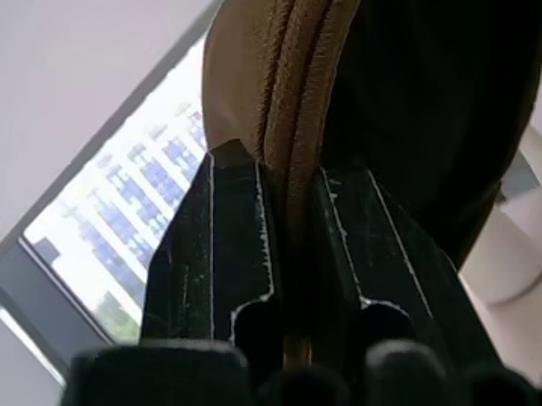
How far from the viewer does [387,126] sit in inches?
7.21

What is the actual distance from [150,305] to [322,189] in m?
0.028

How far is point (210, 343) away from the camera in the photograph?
64mm

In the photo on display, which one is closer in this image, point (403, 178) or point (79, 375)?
point (79, 375)

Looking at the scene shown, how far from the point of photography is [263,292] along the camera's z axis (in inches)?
2.60

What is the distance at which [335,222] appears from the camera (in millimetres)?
76

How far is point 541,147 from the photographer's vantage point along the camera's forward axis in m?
0.555

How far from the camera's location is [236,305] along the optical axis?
0.213 ft

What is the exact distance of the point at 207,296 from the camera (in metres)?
0.067

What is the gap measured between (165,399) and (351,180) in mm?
39

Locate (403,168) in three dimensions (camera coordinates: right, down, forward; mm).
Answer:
(41, -11, 190)

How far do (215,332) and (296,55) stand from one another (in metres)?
0.042

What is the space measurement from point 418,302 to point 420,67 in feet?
0.434

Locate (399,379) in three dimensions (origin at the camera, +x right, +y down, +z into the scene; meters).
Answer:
(0.012, 0.017, 0.061)

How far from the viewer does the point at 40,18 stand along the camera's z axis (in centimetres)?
128.3

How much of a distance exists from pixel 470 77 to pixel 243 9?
110mm

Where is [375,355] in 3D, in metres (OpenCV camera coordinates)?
(0.010, 0.015, 0.063)

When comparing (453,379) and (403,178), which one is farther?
(403,178)

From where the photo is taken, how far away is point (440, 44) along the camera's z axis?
185 mm

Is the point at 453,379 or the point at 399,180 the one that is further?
the point at 399,180

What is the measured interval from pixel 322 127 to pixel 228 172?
15 millimetres
